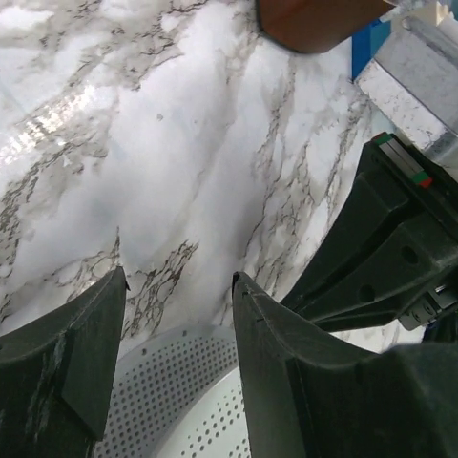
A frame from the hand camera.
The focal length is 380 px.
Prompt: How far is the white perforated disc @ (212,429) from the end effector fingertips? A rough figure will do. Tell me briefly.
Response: Close to 15 centimeters.

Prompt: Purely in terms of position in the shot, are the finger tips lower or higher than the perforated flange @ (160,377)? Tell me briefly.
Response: The finger tips are higher in the shot.

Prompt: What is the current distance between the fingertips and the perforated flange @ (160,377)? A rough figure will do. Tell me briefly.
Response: 10 centimeters, roughly.

